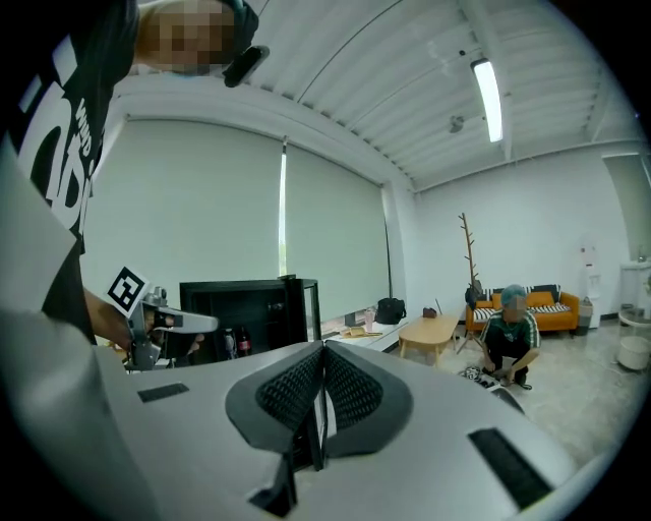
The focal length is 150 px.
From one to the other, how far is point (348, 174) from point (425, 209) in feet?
6.539

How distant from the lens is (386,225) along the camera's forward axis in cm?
244.5

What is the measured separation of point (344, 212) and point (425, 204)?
7.336 ft

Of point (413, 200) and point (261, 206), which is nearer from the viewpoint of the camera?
point (261, 206)

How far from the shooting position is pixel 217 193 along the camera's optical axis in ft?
3.385

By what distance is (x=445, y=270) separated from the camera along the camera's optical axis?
8.242ft

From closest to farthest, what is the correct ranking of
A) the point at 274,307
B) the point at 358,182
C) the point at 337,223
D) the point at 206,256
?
the point at 274,307 < the point at 206,256 < the point at 337,223 < the point at 358,182

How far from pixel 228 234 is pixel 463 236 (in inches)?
139.37

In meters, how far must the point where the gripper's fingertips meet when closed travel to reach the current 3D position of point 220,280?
1.211

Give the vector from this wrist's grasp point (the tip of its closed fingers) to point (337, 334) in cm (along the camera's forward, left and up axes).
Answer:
(154.8, -14.5, -76.0)

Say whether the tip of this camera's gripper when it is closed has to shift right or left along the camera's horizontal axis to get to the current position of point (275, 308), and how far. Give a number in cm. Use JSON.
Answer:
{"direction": "left", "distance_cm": 18.6}

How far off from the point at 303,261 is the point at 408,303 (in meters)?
1.814

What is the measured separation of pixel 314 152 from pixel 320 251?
1.268m

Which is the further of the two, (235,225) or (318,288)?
(318,288)

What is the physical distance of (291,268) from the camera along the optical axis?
1.370 m

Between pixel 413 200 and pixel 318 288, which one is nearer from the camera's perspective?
pixel 318 288

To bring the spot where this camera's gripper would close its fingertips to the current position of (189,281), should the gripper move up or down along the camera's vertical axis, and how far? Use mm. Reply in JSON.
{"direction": "down", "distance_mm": 77}

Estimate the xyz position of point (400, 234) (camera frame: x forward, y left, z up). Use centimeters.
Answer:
(226.4, -119.7, 46.1)

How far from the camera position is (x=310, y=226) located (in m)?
1.538

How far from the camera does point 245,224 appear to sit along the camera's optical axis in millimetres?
1168

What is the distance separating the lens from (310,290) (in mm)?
851

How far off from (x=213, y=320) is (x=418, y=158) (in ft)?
10.648

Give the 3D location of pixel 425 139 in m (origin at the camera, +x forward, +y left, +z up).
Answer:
(1.673, -1.515, 1.864)

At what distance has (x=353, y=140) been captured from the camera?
5.679ft

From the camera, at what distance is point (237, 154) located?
1.128 meters

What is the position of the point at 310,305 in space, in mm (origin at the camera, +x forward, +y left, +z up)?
(842, 81, -240)

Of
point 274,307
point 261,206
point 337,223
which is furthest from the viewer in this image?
point 337,223
